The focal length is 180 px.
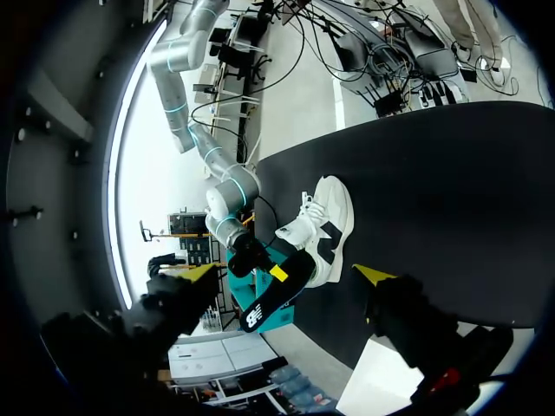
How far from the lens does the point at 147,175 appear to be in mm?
2603

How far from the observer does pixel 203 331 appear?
2.675m

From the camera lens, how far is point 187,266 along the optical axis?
2.483 metres

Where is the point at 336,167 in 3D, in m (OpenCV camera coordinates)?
(0.145, -0.097, 0.468)

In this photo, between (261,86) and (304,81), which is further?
(261,86)

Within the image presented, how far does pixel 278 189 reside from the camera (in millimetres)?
732

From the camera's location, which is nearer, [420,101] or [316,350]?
[420,101]

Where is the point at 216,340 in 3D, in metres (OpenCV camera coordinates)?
(-1.245, 2.593, 2.586)

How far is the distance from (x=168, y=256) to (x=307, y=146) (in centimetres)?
270.9

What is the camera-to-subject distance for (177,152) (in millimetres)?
2854

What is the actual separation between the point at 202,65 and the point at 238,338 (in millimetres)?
5672

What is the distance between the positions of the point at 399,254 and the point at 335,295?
0.237 meters

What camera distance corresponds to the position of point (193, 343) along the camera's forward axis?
2.345m

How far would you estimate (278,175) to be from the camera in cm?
73.2

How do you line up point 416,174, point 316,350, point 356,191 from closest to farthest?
1. point 416,174
2. point 356,191
3. point 316,350

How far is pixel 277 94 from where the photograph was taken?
229.4 cm

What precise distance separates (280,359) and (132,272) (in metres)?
3.142

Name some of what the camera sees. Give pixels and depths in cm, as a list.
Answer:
- sneaker (329, 227): 41.3 cm
